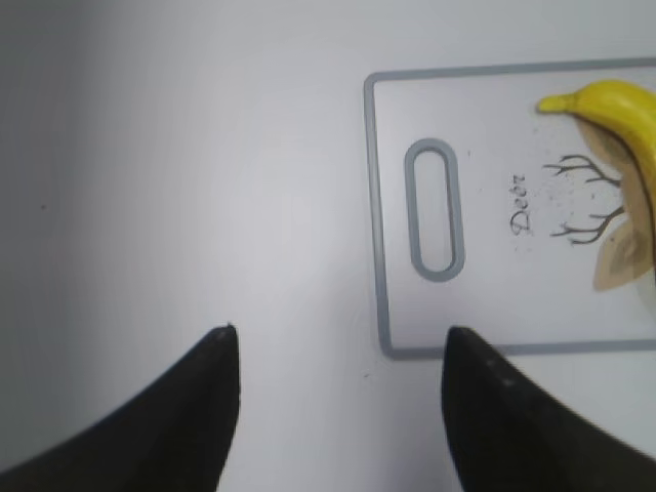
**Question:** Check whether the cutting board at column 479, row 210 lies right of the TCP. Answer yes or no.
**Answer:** yes

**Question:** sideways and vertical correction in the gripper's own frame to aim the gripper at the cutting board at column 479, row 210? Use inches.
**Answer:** 4.3in right, then 1.9in down

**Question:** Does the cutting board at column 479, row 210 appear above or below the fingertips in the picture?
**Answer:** above

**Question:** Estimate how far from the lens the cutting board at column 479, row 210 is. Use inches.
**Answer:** 15.2in

